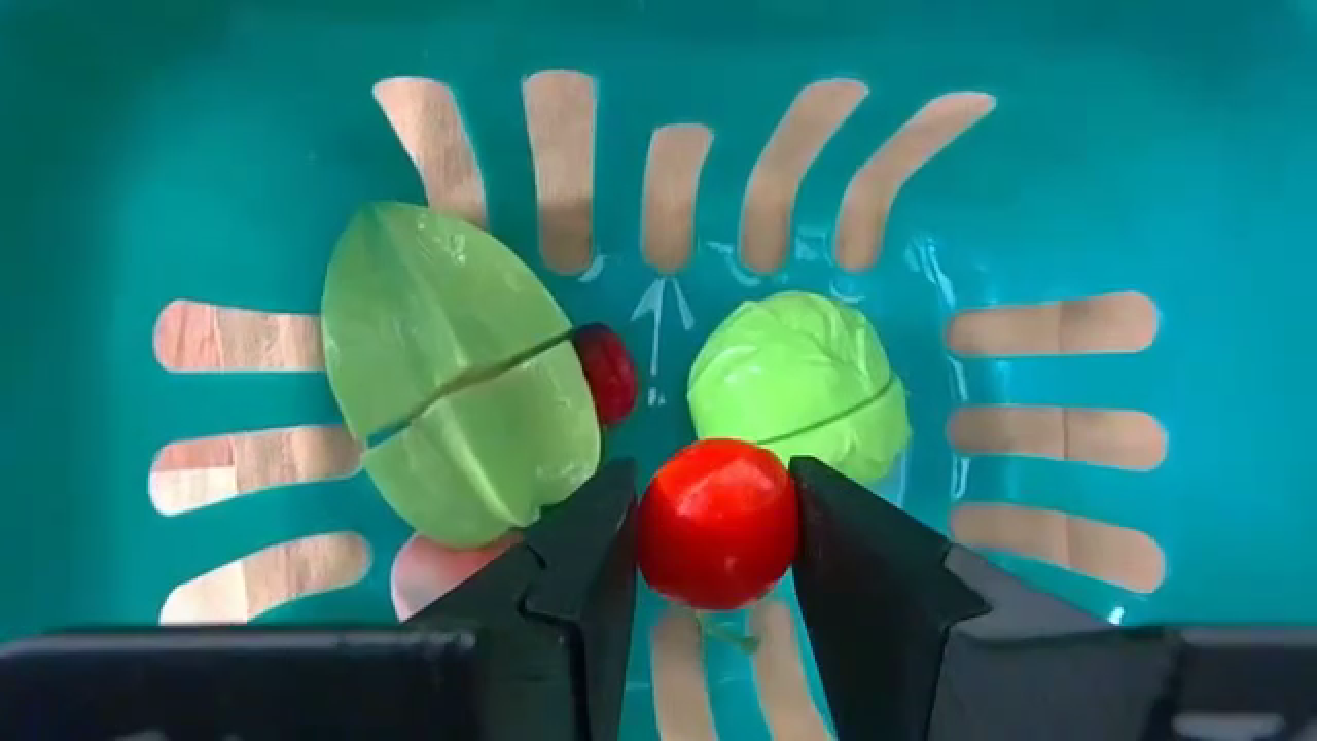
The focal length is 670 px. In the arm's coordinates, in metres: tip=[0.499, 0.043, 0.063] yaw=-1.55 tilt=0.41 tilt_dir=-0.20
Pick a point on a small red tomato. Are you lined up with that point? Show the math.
Small red tomato: pixel (721, 517)
Spot straight below the gripper: (724, 493)
Error right in the image: about -0.003 m
Error up in the image: about -0.002 m
Image right, in the arm's axes = (cos(yaw), sin(yaw)) = (cos(-1.55), sin(-1.55)) = (0.021, -1.000)
Image up, in the arm's axes = (-sin(yaw), cos(yaw)) = (1.000, 0.021)
Move = error right * image right + error up * image up = -0.003 * (0.021, -1.000) + (-0.002) * (1.000, 0.021) = (-0.002, 0.003) m
New position = tip + move = (0.499, 0.043) + (-0.002, 0.003) = (0.497, 0.046) m
Length of the move = sqrt((-0.002)^2 + 0.003^2) = 0.004 m
Lined up (within 0.02 m)? 0.004 < 0.02, so yes
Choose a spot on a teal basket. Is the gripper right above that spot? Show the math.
Teal basket: pixel (198, 143)
Spot straight below the gripper: (724, 493)
Error right in the image: about -0.085 m
Error up in the image: about 0.057 m
Image right, in the arm's axes = (cos(yaw), sin(yaw)) = (cos(-1.55), sin(-1.55)) = (0.021, -1.000)
Image up, in the arm's axes = (-sin(yaw), cos(yaw)) = (1.000, 0.021)
Move = error right * image right + error up * image up = -0.085 * (0.021, -1.000) + 0.057 * (1.000, 0.021) = (0.055, 0.086) m
New position = tip + move = (0.499, 0.043) + (0.055, 0.086) = (0.554, 0.129) m
Length of the move = sqrt(0.055^2 + 0.086^2) = 0.102 m
Lined up (within 0.02 m)? 0.102 >= 0.02, so no
